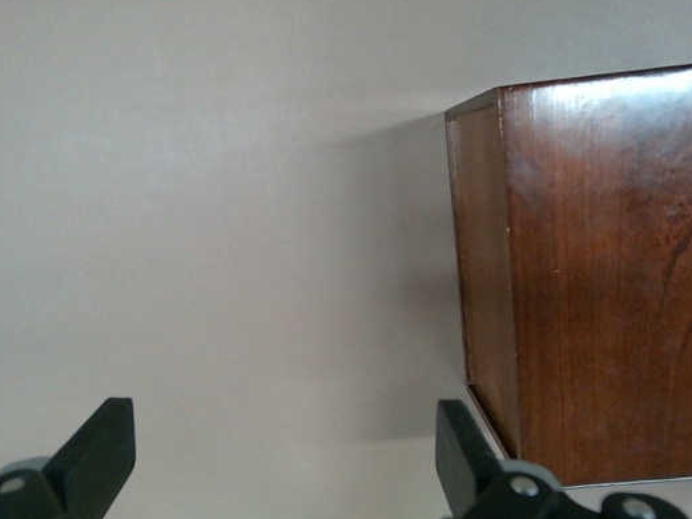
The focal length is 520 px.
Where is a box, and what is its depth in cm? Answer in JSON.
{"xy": [595, 185], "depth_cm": 40.6}
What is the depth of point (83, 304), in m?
0.664
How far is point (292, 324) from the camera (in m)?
0.654
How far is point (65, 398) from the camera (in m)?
0.682
